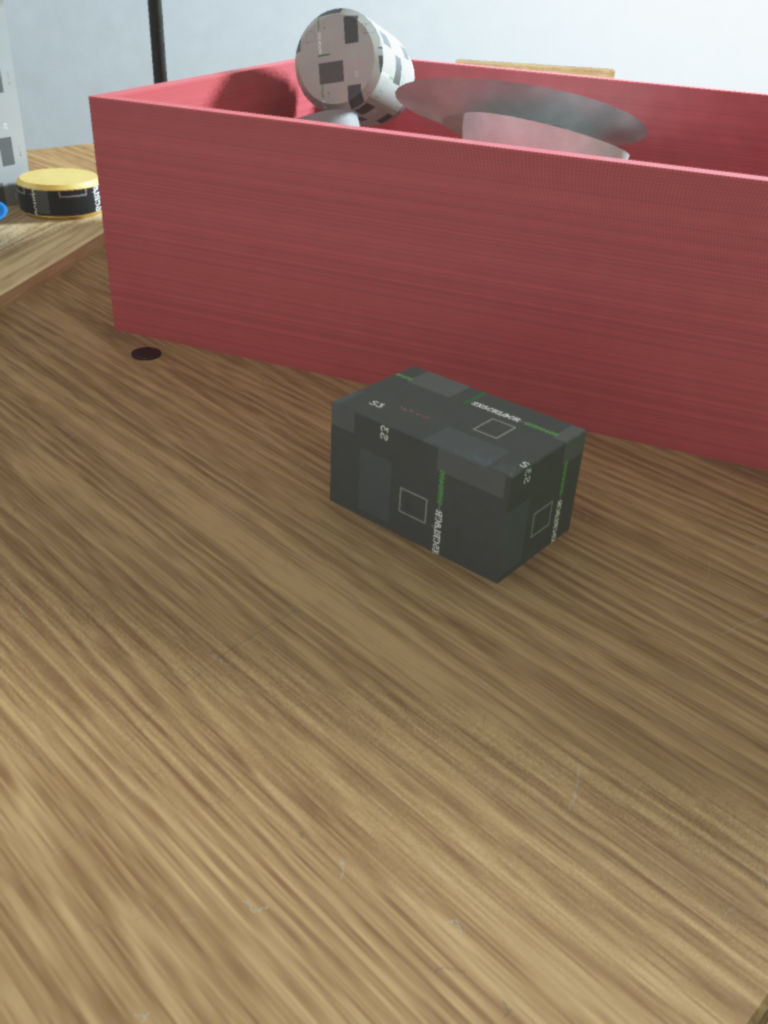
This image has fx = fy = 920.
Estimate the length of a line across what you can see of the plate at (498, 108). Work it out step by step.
True size ~ 20.3 cm
Opposite edges: (399, 101), (636, 118)
Size in pixels = sqrt((636 - 399)**2 + (118 - 101)**2) = 238 px
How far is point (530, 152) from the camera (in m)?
0.544
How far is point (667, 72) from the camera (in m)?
2.802
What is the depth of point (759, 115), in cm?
82.7
